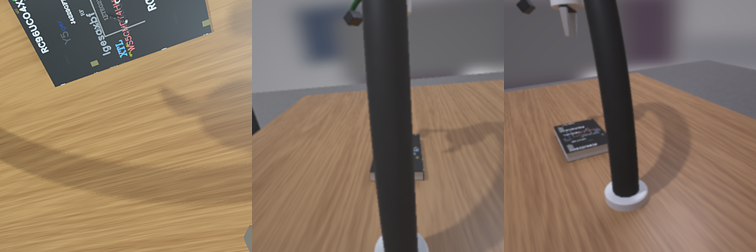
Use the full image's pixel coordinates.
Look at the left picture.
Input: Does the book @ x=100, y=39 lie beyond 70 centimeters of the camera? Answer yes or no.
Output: no
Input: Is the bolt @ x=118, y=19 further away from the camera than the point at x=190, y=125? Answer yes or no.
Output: no
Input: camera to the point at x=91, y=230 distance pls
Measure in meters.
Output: 0.610
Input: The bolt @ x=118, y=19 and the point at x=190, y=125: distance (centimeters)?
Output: 19.8
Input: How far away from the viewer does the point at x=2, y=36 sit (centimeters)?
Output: 37.1
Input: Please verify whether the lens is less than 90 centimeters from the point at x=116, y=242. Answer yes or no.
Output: yes
